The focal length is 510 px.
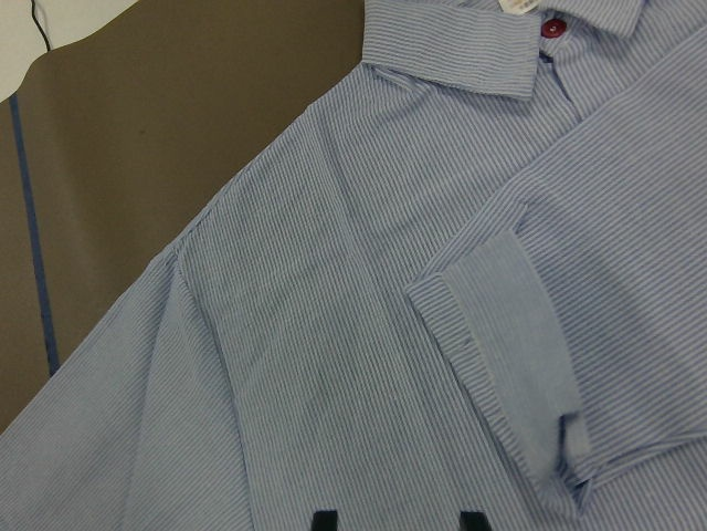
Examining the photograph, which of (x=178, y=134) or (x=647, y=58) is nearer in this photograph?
(x=647, y=58)

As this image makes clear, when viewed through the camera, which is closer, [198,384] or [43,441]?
[198,384]

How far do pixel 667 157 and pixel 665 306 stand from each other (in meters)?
0.07

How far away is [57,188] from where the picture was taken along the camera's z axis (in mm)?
404

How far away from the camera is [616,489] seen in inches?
8.76

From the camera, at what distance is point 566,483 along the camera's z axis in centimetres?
22.9

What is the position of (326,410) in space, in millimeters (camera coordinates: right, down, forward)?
(-16, 82, 287)

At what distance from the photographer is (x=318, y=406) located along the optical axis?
0.945ft

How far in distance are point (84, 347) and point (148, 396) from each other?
0.226 feet

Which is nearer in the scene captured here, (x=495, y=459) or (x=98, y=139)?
(x=495, y=459)

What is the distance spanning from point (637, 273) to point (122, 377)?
12.43 inches

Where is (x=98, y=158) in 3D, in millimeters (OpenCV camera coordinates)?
(-197, -81, 393)

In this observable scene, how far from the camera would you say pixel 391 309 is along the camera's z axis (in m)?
0.28

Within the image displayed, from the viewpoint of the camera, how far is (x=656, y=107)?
252mm

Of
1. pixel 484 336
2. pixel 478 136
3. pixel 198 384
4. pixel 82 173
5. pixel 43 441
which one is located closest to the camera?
pixel 484 336

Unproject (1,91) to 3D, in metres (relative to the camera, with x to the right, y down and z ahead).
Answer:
(-0.450, -0.219, 0.646)

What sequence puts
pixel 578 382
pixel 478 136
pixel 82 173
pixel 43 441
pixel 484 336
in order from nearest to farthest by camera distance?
1. pixel 578 382
2. pixel 484 336
3. pixel 478 136
4. pixel 43 441
5. pixel 82 173

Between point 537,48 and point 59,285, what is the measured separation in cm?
36.4

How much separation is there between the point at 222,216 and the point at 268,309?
2.87 inches

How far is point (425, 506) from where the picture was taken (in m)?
0.25

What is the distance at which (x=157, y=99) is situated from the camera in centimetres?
38.3

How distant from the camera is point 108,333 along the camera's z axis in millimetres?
355

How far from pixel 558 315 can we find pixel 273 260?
0.553 ft
